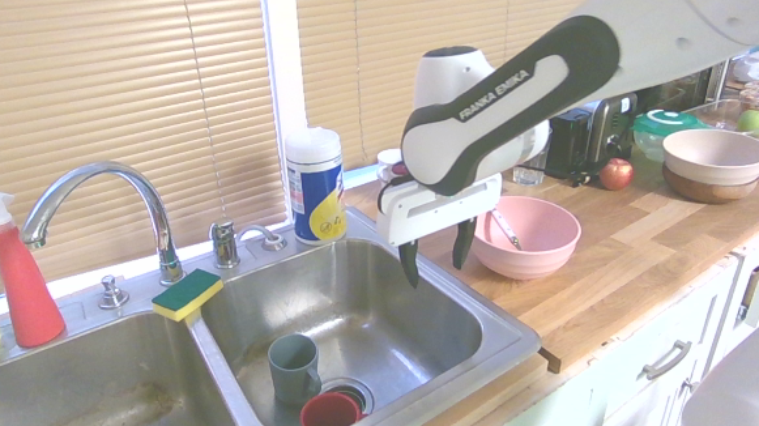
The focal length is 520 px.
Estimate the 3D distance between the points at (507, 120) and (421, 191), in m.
0.238
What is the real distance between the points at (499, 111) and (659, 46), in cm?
13.3
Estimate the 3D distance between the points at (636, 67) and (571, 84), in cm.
4.8
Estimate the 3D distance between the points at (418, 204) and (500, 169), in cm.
15.4
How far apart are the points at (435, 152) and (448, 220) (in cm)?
23.2
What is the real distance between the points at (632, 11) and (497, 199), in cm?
41.1
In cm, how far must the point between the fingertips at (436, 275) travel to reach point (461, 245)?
6.1
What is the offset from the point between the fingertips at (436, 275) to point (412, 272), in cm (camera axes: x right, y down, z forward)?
-4.4, -1.3, -4.1
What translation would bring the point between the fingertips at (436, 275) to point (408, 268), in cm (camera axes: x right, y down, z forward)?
-4.9, -1.7, -3.4
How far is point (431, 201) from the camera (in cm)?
71.4
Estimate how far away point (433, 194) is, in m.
0.706
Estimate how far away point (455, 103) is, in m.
0.515
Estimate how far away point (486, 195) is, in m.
0.760
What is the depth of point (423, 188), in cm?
69.8
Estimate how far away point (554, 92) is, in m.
0.434
